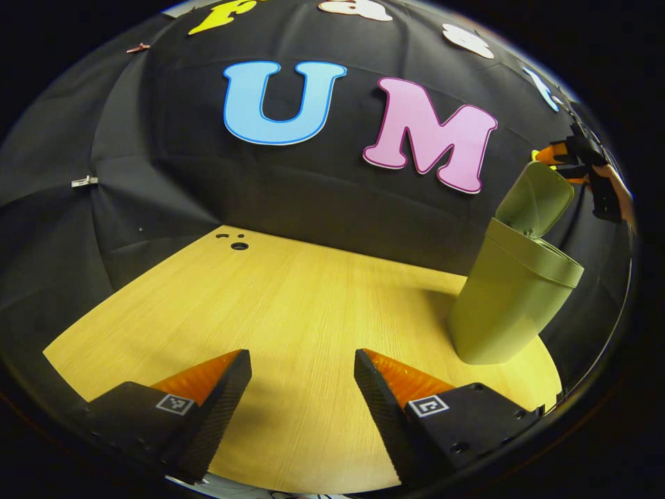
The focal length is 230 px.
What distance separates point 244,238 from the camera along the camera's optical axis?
2.233 ft

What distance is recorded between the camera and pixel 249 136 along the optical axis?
1.608ft

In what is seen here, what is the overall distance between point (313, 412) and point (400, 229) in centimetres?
56.6

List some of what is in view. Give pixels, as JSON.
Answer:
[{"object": "lid", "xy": [536, 197]}]

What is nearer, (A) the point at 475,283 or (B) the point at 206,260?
(A) the point at 475,283

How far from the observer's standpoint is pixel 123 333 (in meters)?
0.22

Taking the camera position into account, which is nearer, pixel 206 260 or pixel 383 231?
pixel 206 260

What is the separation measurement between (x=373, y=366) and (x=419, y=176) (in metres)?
0.55

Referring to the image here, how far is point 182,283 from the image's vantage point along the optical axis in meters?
0.41

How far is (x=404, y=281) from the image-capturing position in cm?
64.6

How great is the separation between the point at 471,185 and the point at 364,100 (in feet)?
1.25

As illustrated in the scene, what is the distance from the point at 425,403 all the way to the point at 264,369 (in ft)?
0.92

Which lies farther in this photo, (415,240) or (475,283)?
(415,240)

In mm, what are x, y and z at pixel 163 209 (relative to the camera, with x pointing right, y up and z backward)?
(-556, 161, -574)

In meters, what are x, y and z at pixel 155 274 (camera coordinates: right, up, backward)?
(-0.415, -0.066, -0.400)

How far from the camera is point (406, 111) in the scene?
44.6 centimetres

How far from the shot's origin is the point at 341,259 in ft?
2.26

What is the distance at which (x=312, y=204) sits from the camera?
622 millimetres
